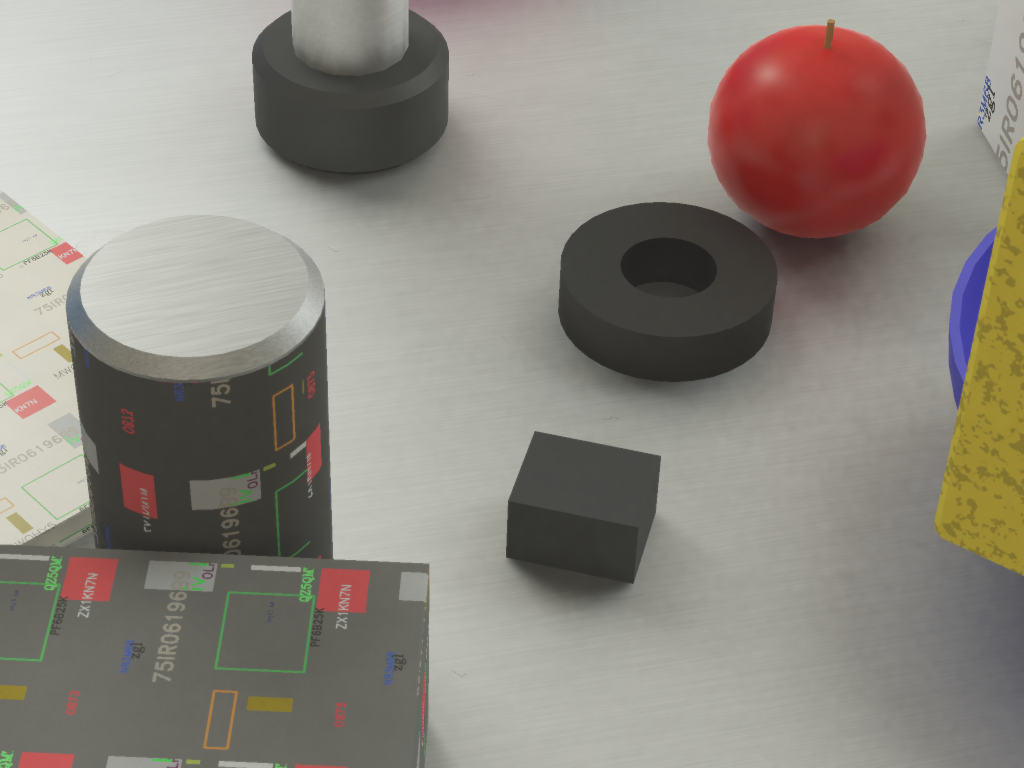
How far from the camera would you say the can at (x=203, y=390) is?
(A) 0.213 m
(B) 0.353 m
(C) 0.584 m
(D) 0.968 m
(C)

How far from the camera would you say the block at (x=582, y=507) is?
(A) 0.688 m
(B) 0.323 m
(A)

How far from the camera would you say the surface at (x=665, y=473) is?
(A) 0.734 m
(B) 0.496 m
(A)

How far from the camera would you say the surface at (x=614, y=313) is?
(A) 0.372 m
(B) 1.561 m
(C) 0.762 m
(C)

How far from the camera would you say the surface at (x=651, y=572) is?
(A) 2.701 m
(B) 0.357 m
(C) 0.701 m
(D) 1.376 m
(C)

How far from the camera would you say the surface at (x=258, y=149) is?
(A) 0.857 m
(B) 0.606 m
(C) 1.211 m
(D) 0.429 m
(A)

